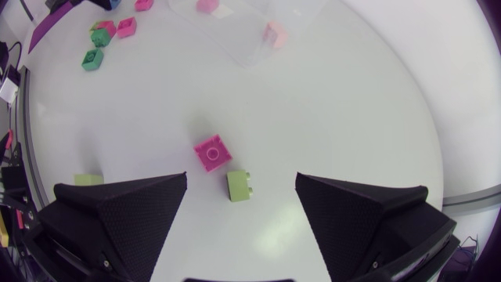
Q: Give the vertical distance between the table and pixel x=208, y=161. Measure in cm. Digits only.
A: 1.9
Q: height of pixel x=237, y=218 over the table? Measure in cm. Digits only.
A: 0.0
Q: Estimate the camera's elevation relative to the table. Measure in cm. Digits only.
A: 21.0
